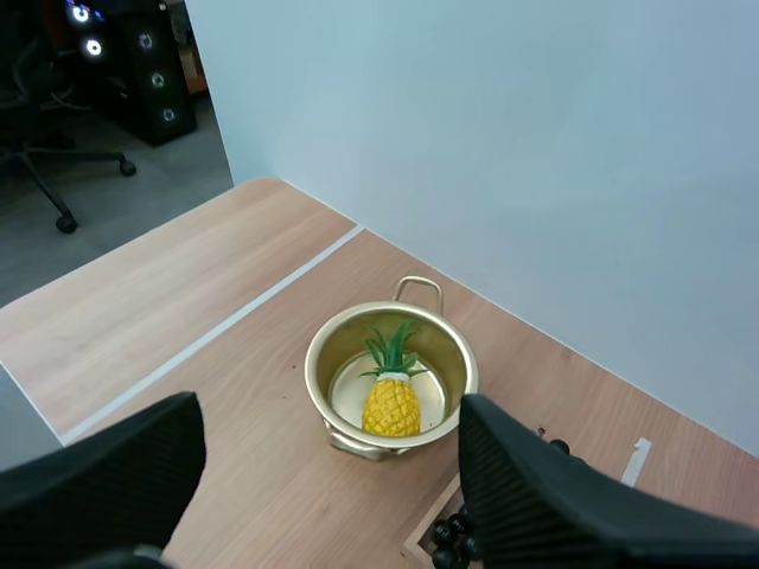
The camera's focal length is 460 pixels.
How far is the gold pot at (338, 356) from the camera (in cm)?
46.3
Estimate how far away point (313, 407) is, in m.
0.489
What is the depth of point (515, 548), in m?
0.078
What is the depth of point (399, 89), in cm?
50.5
